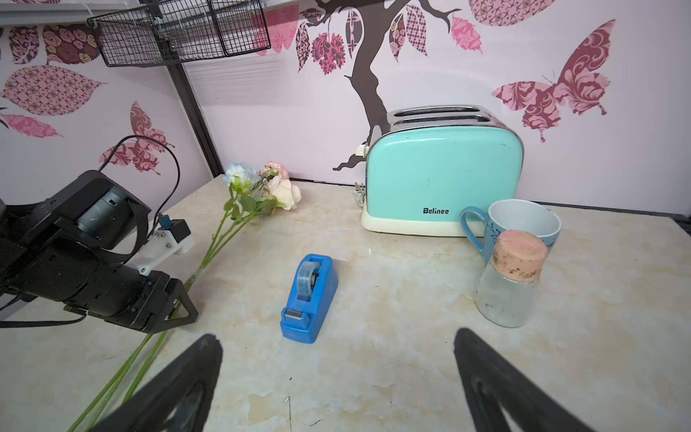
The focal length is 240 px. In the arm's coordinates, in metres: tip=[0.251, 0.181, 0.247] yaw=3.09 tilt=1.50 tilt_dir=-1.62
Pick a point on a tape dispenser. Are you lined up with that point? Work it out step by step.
Tape dispenser: pixel (309, 299)
Going straight down, the gripper lands: below the picture
Error right in the picture ≈ -0.073 m
Error up in the picture ≈ 0.189 m
Picture right, in the arm's axes = (cos(yaw), sin(yaw)) = (cos(3.09), sin(3.09)) = (-0.999, 0.052)
Picture up, in the arm's axes = (-sin(yaw), cos(yaw)) = (-0.052, -0.999)
Move = error right · picture right + error up · picture up = -0.073 · (-0.999, 0.052) + 0.189 · (-0.052, -0.999) = (0.063, -0.193) m
New position = tip + move = (0.251, 0.181) + (0.063, -0.193) = (0.314, -0.012) m
Length of the move = √(0.063² + (-0.193)²) = 0.203 m
Lined up (within 0.02 m)? 0.203 ≥ 0.02, so no
